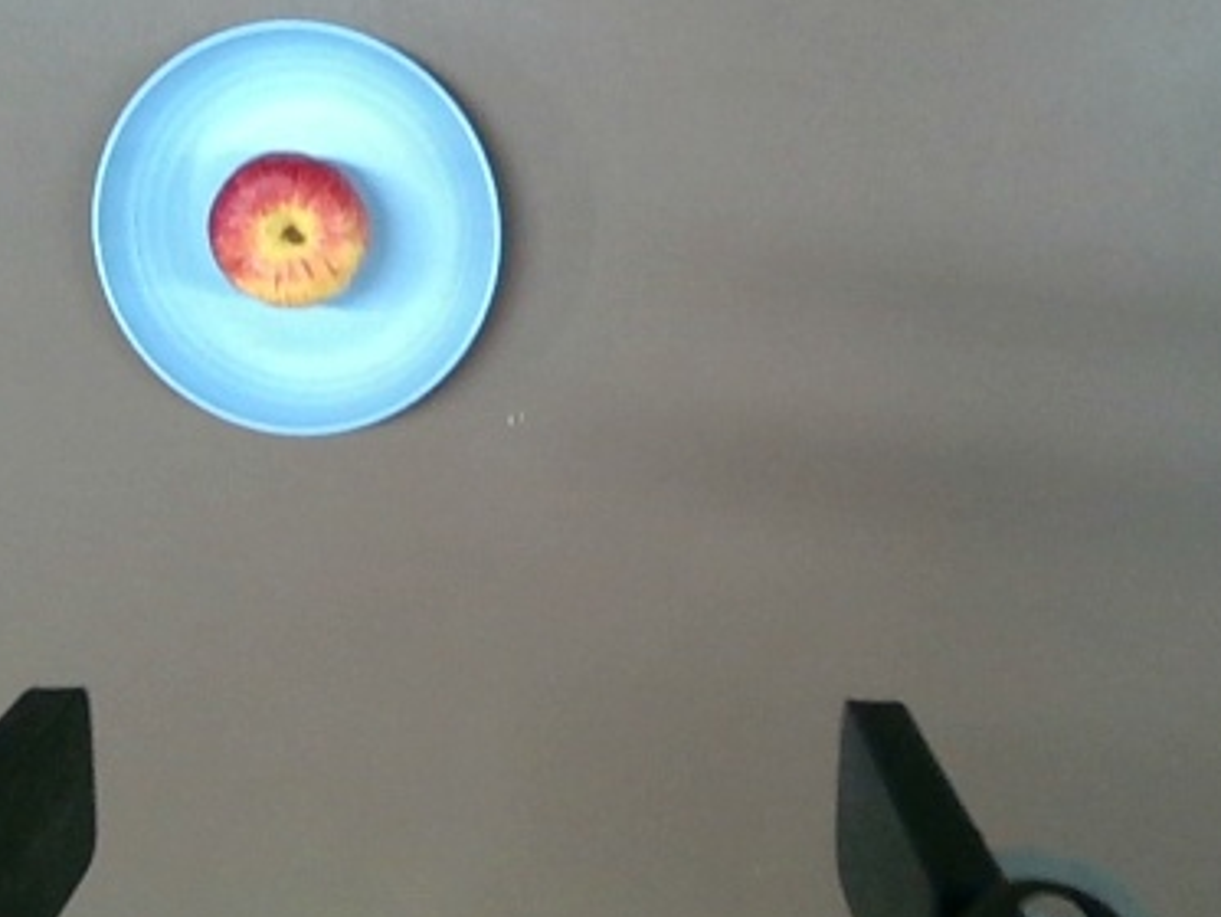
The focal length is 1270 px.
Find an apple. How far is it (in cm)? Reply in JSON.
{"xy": [286, 214], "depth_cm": 55.9}
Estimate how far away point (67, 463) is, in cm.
66.5
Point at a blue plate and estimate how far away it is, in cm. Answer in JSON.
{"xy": [315, 86], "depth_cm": 61.5}
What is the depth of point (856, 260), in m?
0.62
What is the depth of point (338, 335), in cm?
63.2
